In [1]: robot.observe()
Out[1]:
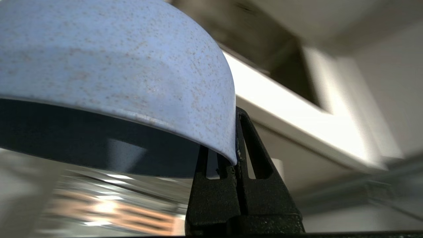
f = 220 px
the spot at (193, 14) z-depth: 75.1 centimetres.
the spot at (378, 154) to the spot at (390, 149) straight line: 3.0 centimetres.
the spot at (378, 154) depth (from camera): 58.6 centimetres.
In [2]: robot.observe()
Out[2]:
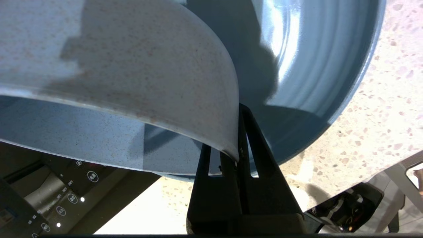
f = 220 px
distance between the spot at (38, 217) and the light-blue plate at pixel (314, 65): 34.7 centimetres.
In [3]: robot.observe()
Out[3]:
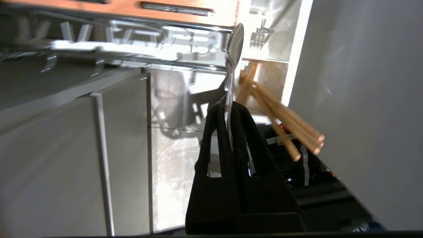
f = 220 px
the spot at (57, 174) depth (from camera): 32.8 centimetres.
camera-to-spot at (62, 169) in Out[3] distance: 34.0 centimetres.
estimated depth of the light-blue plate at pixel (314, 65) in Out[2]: 12.9 centimetres.
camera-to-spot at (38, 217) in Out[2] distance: 26.7 centimetres.
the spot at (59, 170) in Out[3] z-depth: 33.4 centimetres.
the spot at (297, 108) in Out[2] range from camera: 13.7 centimetres.
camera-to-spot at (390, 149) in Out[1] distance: 57.3 centimetres.
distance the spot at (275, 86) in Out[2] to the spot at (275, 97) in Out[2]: 0.7 centimetres.
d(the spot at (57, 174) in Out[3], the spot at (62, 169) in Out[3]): 1.4 centimetres.
